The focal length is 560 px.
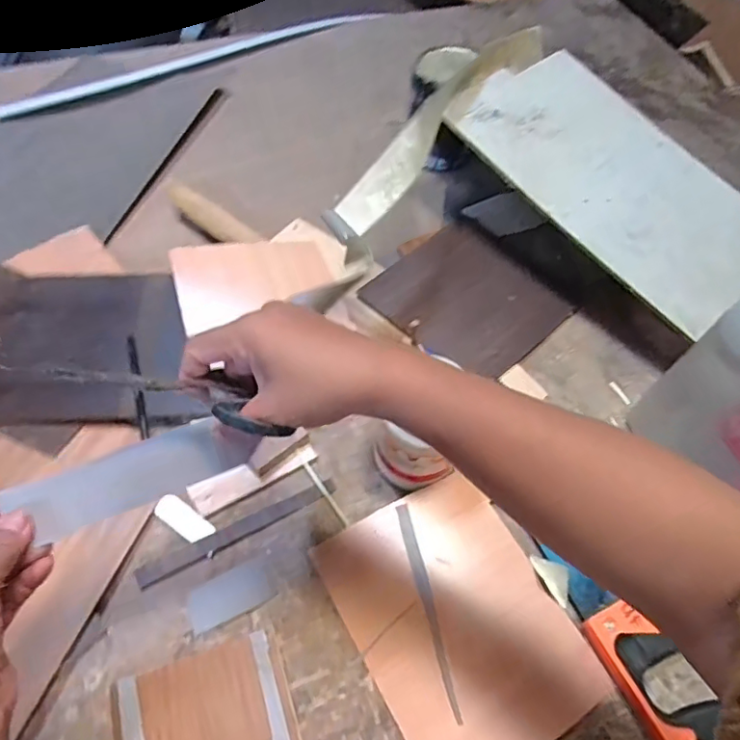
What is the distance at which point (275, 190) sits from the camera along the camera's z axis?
2.857 feet

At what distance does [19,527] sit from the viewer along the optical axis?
0.33 metres

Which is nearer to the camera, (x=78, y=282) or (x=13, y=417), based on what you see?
(x=13, y=417)

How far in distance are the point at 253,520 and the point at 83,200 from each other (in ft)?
1.68

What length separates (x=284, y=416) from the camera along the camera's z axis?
322 millimetres

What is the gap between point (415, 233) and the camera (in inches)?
29.37

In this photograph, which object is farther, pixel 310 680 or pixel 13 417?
pixel 13 417

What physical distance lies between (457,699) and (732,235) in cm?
59.8

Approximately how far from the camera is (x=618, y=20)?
3.623ft

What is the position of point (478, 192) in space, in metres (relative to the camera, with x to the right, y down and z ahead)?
(0.151, -0.247, 0.781)

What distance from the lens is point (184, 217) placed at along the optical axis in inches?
28.33

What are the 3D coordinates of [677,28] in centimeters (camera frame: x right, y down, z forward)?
(66.8, -74.1, 121.8)

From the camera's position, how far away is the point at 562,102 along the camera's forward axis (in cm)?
71.7

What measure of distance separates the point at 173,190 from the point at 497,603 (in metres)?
0.63

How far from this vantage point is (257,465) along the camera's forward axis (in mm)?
541

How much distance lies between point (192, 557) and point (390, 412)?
0.29m

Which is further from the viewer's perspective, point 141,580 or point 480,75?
point 480,75

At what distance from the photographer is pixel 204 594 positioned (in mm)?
485

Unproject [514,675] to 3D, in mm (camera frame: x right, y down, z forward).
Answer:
(118, 250, 459)

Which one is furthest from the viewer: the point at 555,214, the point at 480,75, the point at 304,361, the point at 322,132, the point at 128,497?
the point at 322,132

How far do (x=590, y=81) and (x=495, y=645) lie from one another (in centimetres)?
70.5

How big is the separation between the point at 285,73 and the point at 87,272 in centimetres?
45.2

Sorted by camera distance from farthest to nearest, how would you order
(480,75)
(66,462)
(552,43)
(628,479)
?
(552,43) → (480,75) → (66,462) → (628,479)
